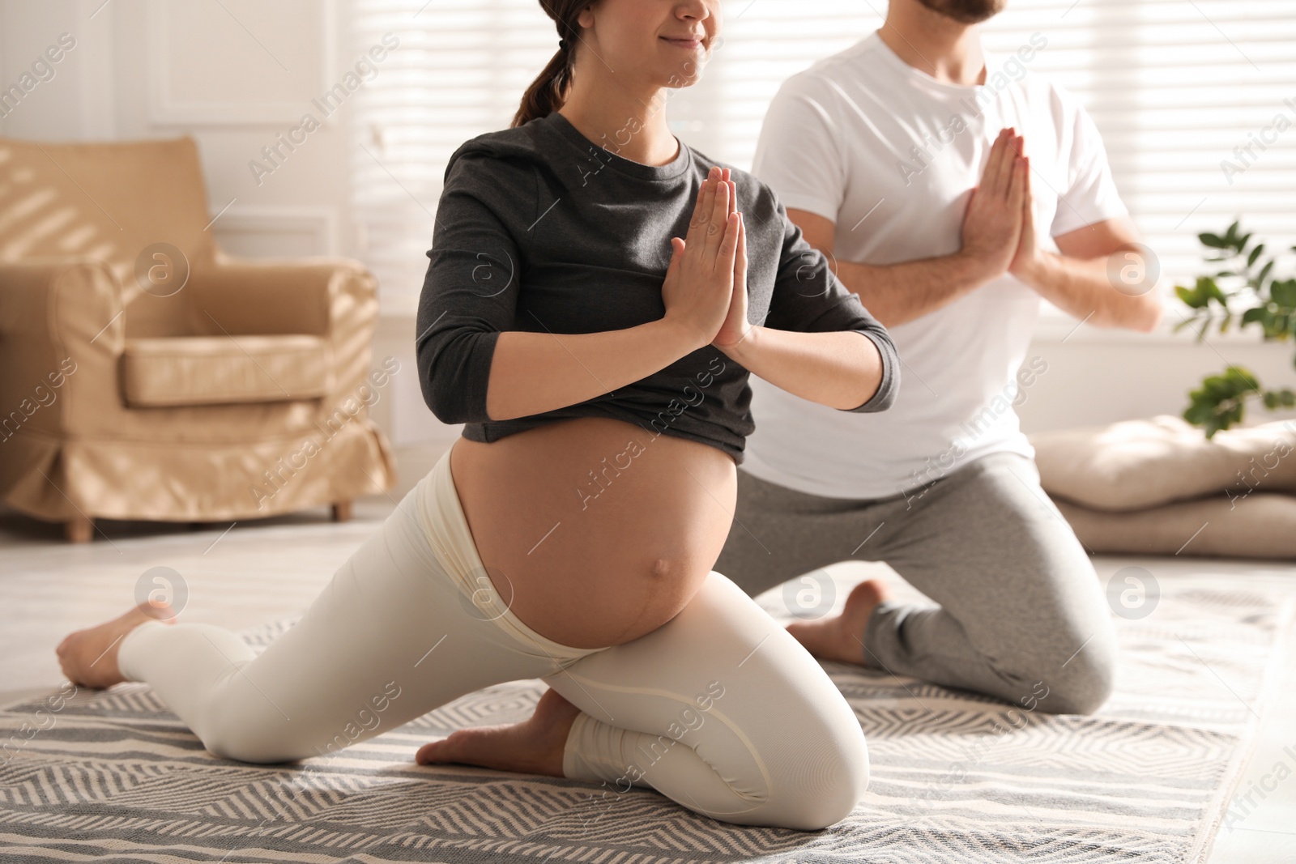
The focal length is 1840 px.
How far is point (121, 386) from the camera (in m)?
4.234
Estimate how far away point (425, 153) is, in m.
5.231
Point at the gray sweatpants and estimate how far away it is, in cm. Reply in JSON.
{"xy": [961, 566], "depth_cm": 278.0}
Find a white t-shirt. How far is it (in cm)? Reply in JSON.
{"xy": [906, 215], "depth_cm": 278.6}
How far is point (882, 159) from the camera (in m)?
2.771
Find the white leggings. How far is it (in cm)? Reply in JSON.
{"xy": [462, 643], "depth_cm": 226.6}
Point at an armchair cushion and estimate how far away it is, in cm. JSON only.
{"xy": [223, 371], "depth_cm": 435.0}
